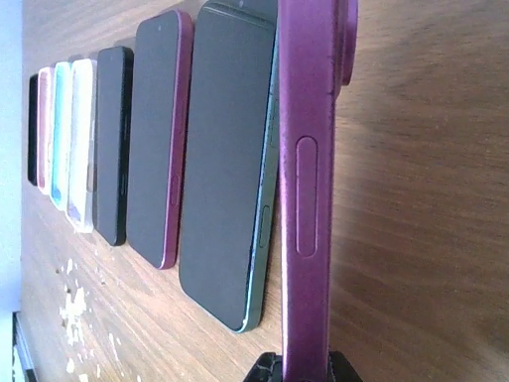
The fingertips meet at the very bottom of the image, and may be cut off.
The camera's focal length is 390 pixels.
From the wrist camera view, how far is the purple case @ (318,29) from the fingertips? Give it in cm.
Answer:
8 cm
